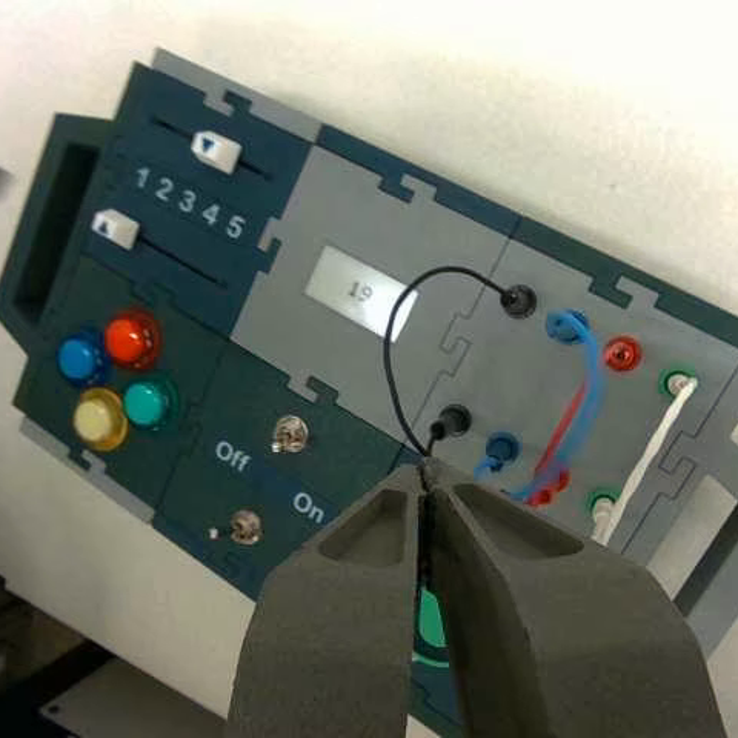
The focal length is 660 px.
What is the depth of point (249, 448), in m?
0.315
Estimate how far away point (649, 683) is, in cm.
7.0
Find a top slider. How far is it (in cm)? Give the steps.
Pixel: (216, 149)
Edge pixels: (193, 140), (239, 161)
Span in pixels = sqrt((239 - 193)^2 + (161 - 140)^2) = 51 px
Actual span ≈ 2.2 cm
Depth = focal length * actual span / span in pixels = 660 * 2.2 / 51 = 28.5 cm
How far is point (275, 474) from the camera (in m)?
0.311
